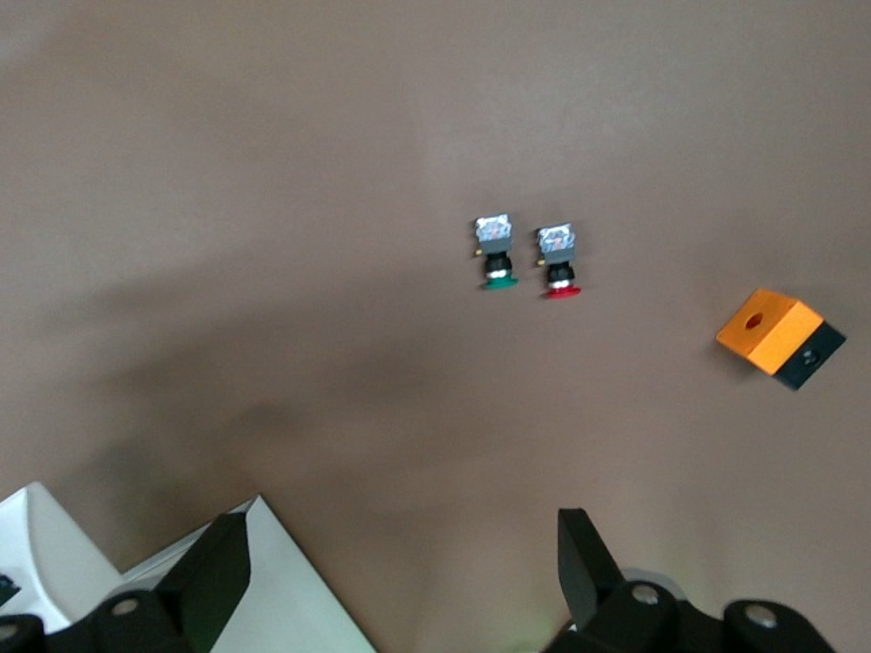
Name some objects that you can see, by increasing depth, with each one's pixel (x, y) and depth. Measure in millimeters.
- white plastic object: [60, 574], 419 mm
- orange and black block: [781, 335], 512 mm

